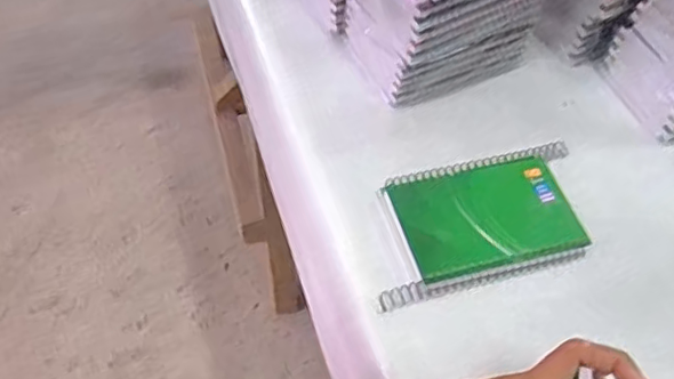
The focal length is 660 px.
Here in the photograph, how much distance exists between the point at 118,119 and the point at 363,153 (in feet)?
3.563

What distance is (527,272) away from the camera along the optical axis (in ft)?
1.524

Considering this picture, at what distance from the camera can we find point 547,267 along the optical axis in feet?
1.535

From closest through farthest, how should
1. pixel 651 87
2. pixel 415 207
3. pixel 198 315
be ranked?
pixel 415 207, pixel 651 87, pixel 198 315

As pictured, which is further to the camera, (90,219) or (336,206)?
(90,219)

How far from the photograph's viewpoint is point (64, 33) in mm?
1549

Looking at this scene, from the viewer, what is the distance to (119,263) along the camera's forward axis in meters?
1.302

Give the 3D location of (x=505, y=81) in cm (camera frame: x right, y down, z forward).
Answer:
(14.3, -9.1, 56.1)

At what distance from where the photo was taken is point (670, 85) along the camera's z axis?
0.517 m

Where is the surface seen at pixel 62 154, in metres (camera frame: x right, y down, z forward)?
(-0.587, -0.074, 1.415)

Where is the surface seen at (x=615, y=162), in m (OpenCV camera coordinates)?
(0.220, -0.021, 0.524)

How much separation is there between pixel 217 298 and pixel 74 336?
26.4 cm

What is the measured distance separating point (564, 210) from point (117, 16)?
136.6 cm

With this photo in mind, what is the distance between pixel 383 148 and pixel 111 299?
35.56 inches

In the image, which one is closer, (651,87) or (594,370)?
(594,370)

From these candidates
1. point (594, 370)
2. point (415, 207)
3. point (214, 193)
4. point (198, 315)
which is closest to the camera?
point (594, 370)

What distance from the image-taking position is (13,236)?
1318 millimetres

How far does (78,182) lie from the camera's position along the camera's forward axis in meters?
1.386

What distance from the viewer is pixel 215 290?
1.267 metres

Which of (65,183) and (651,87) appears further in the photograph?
(65,183)

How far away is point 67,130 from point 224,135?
0.420 m

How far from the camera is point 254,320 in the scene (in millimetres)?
1250

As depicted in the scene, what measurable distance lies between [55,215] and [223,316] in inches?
16.43
